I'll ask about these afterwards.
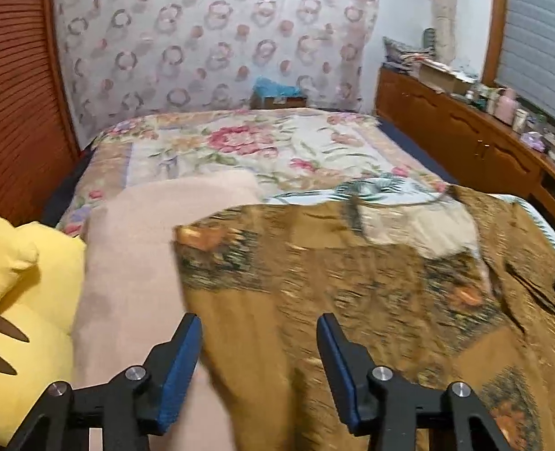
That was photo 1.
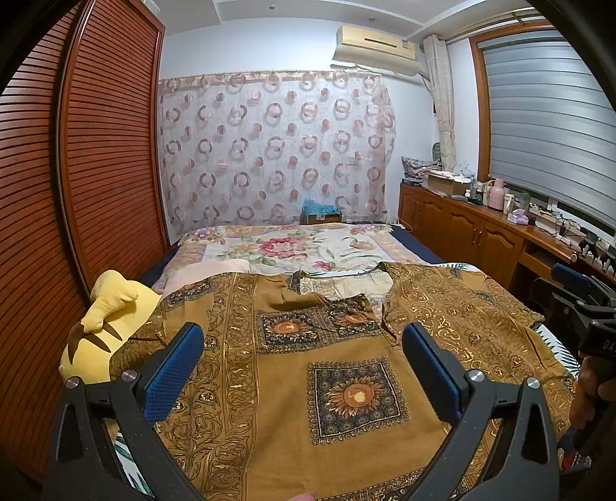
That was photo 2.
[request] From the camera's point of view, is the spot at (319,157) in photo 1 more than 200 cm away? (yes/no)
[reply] No.
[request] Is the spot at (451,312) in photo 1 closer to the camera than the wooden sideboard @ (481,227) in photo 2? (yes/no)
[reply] Yes.
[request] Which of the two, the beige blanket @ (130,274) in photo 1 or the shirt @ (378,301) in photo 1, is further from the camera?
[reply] The shirt.
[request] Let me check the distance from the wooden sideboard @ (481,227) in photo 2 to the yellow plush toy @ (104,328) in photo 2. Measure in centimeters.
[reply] 191.1 cm.
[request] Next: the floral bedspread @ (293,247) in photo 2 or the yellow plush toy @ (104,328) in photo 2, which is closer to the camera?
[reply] The yellow plush toy.
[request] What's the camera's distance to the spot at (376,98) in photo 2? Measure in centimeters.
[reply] 180.6 cm.
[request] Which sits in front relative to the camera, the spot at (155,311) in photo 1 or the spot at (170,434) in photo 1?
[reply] The spot at (170,434) in photo 1.
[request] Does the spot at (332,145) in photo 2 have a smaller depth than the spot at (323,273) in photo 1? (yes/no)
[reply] No.
